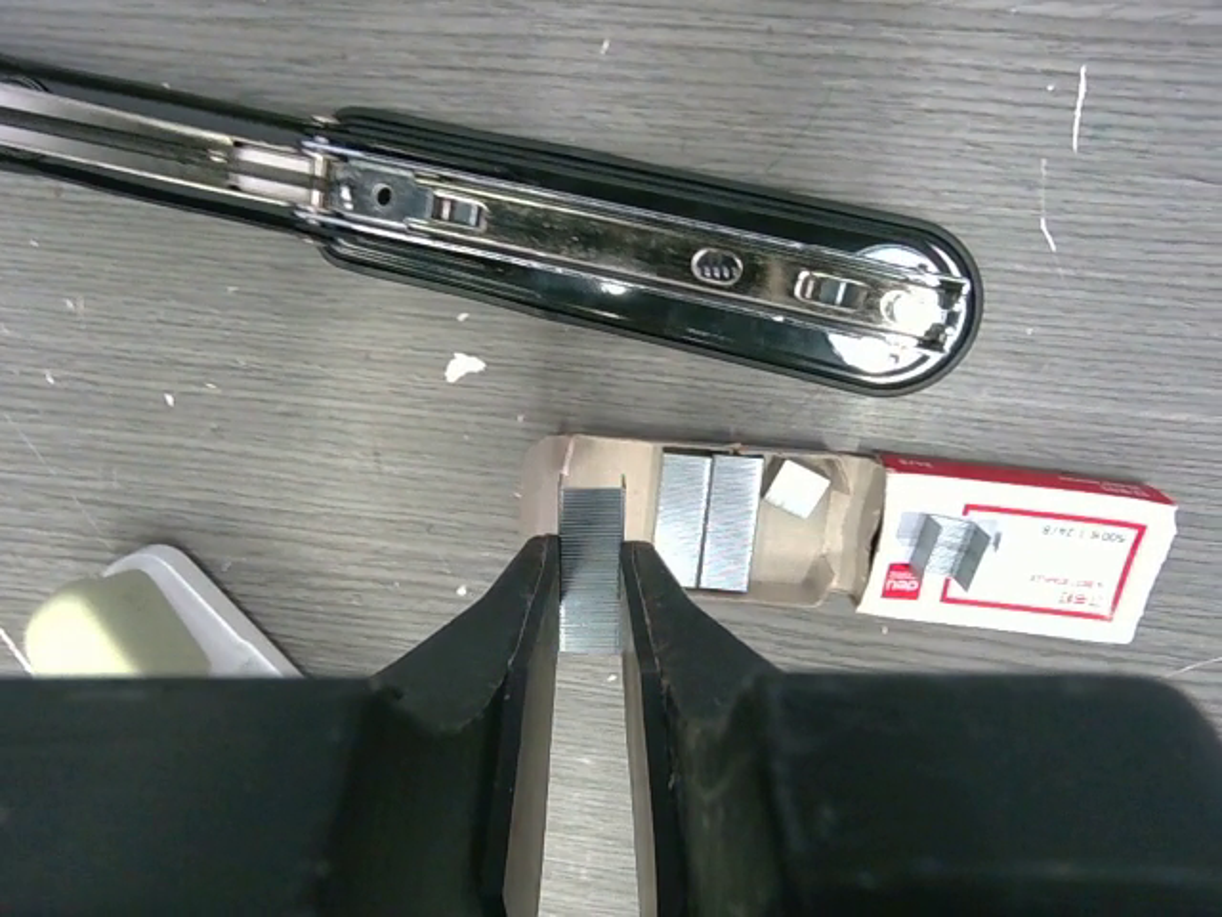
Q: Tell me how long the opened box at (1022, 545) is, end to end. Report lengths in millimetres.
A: It's 158 mm long.
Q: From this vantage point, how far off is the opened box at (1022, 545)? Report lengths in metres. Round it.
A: 0.18 m, roughly.
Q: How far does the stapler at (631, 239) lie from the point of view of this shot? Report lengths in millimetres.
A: Estimated at 153 mm.
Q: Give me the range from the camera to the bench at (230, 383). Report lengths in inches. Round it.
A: 8 in from the camera.
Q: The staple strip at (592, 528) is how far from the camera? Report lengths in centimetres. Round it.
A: Its depth is about 15 cm.
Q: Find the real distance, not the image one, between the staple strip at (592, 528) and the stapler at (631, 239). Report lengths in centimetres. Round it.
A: About 6 cm, straight-line.
